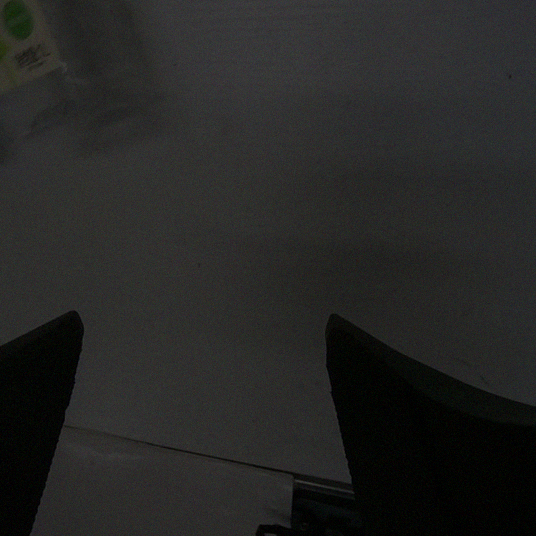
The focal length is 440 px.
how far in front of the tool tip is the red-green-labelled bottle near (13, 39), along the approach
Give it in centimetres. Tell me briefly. Looks like 13.8 centimetres.
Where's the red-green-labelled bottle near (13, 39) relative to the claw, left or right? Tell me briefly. left
